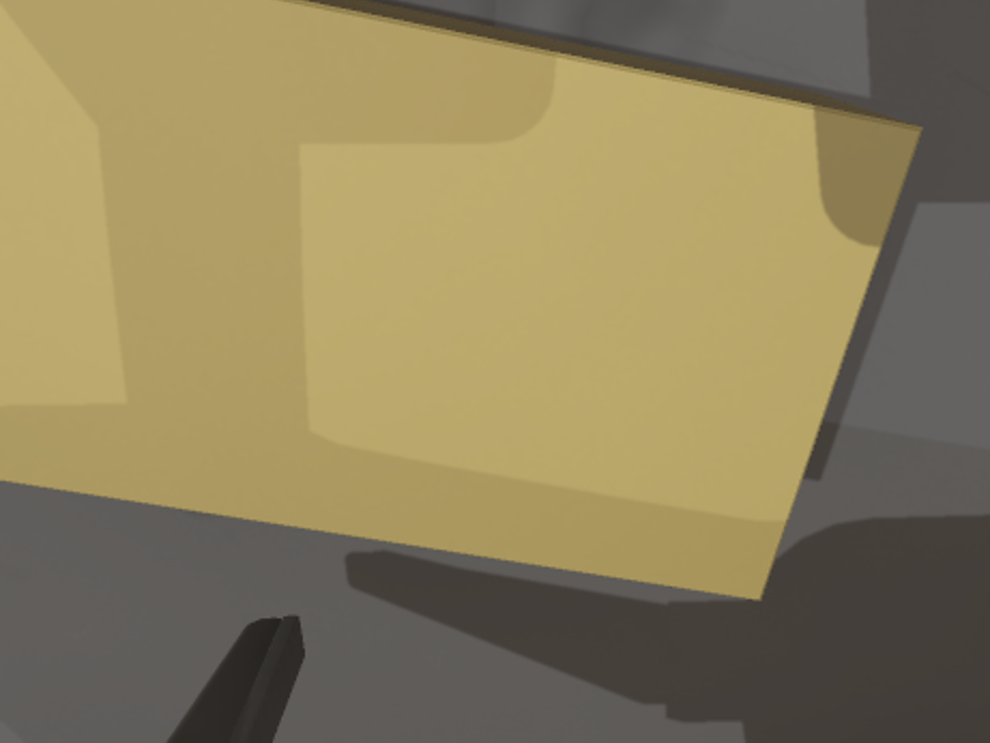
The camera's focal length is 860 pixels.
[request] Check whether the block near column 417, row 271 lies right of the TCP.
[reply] No.
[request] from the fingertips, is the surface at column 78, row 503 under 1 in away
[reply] No.
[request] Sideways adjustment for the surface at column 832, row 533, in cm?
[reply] Right: 2.6 cm.
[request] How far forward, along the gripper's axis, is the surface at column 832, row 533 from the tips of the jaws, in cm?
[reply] 1.6 cm.
